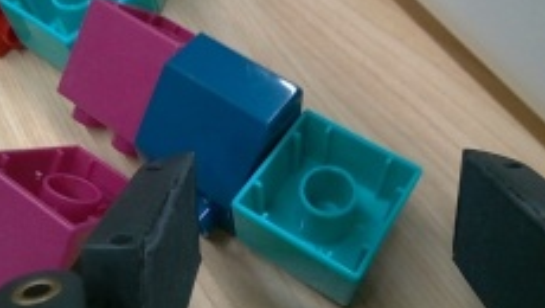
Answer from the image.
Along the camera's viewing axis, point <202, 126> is 121mm out.
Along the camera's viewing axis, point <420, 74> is 161mm out.
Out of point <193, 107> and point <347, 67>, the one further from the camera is point <347, 67>.
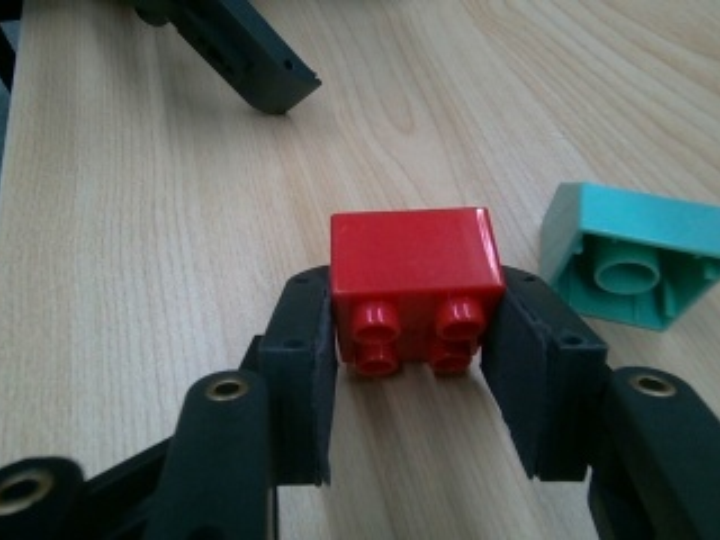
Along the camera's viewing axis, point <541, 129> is 158mm out.
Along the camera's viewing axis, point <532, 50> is 182mm out.
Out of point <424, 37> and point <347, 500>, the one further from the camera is point <424, 37>.
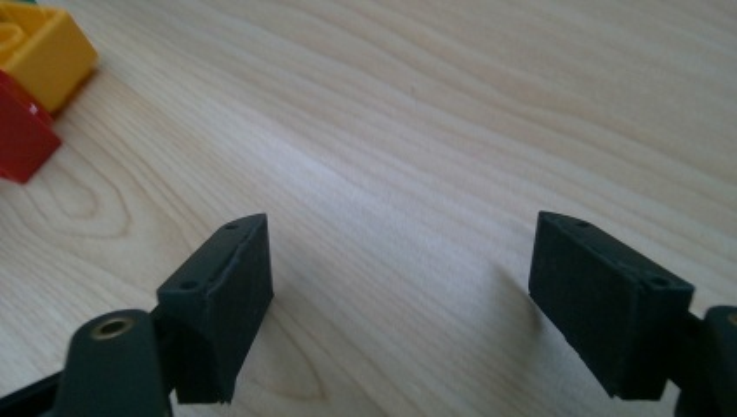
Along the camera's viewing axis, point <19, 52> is 117mm out.
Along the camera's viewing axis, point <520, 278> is 109mm out.
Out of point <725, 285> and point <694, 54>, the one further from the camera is point <694, 54>.
